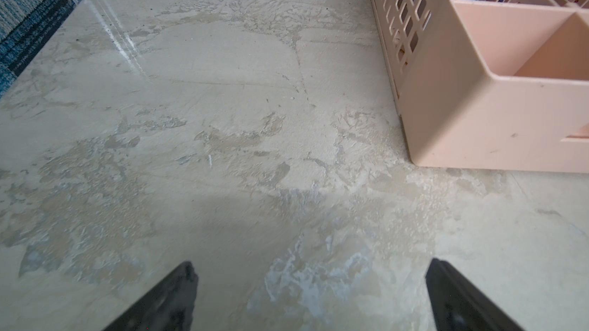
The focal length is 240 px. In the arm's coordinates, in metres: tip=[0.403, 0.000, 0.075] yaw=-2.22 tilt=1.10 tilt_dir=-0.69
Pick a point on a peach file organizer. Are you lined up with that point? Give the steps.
Peach file organizer: pixel (483, 109)
Going straight down, the gripper lands at: (309, 290)
Gap right in the picture ≈ 0.093 m
Gap up in the picture ≈ 0.076 m
Picture right, in the arm's axes = (cos(yaw), sin(yaw)) = (cos(-2.22), sin(-2.22)) = (-0.605, -0.797)
Picture up, in the arm's axes = (-sin(yaw), cos(yaw)) = (0.797, -0.605)
Move = gap right × picture right + gap up × picture up = 0.093 × (-0.605, -0.797) + 0.076 × (0.797, -0.605) = (0.004, -0.120) m
Target = tip + move = (0.403, 0.000) + (0.004, -0.120) = (0.407, -0.120) m
Distance to move = √(0.004² + (-0.120)²) = 0.120 m
Lined up (within 0.02 m)? 0.120 ≥ 0.02, so no
